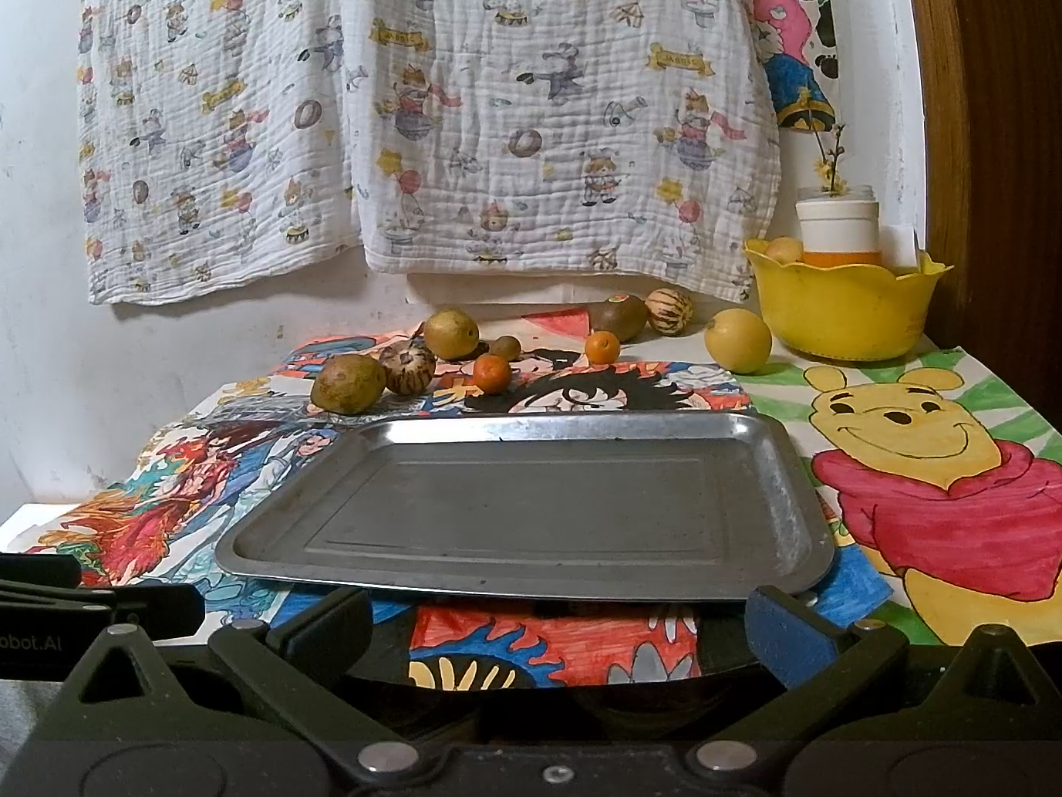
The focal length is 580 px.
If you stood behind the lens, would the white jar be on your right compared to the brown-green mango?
yes
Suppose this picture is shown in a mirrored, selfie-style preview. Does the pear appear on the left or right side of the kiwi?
right
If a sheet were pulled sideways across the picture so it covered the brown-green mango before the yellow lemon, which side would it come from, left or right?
left
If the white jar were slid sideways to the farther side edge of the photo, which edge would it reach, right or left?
left
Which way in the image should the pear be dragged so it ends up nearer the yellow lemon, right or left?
right
